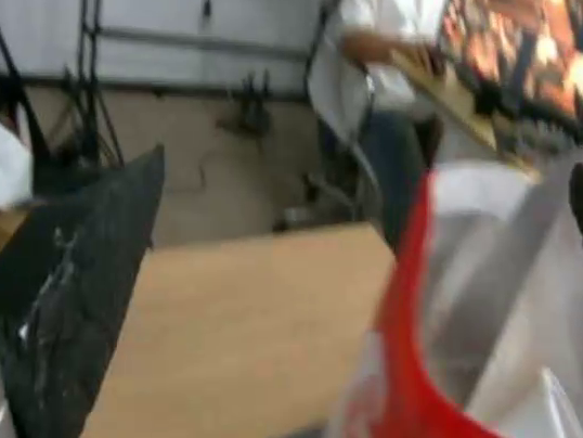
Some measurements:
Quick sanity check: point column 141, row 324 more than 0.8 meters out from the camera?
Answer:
No
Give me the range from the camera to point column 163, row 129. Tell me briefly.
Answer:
Its depth is about 2.79 meters.
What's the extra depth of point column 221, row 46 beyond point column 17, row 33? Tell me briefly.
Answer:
It's 0.45 meters farther away.
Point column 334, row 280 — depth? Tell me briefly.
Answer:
0.76 meters, roughly.
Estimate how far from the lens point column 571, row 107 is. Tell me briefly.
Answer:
Roughly 1.29 meters from the viewpoint.
